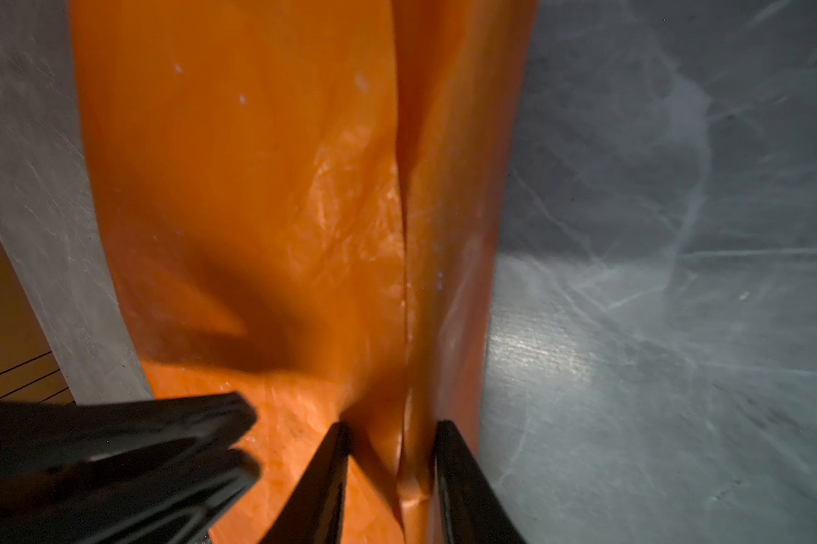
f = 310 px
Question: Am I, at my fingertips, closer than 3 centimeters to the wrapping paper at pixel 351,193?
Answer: no

